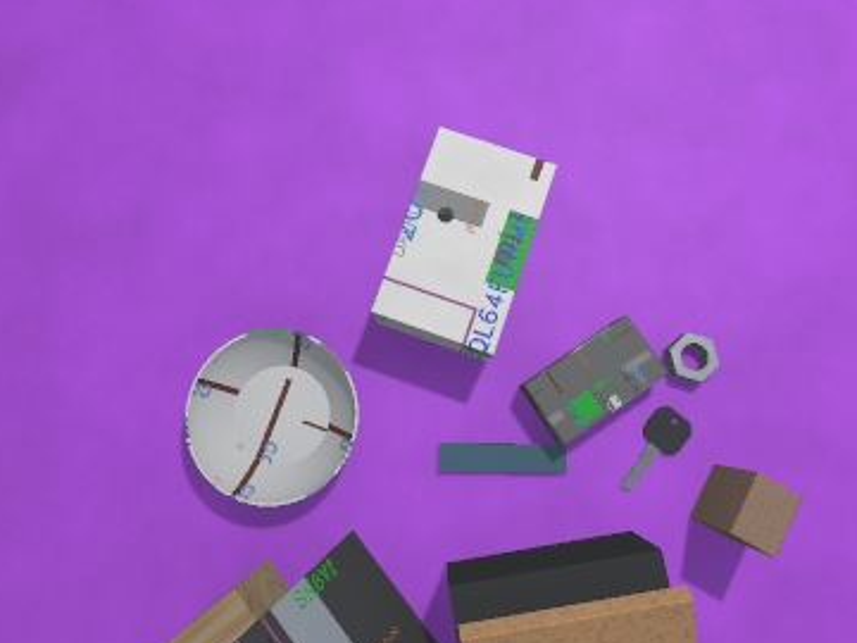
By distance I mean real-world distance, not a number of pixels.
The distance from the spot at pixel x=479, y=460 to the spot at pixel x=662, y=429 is 110 mm.
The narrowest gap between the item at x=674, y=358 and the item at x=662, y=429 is 19 mm.
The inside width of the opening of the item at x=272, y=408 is 95 mm.
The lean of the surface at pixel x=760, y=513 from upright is 90 deg.
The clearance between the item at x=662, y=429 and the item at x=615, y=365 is 17 mm.
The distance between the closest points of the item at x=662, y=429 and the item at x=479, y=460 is 32 mm.
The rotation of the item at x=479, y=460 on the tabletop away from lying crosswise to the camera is 1 deg.
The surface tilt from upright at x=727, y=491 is 0 deg.
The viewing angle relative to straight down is 7 deg.
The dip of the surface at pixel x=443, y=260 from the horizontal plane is 0 deg.
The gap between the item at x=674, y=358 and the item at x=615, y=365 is 9 mm.
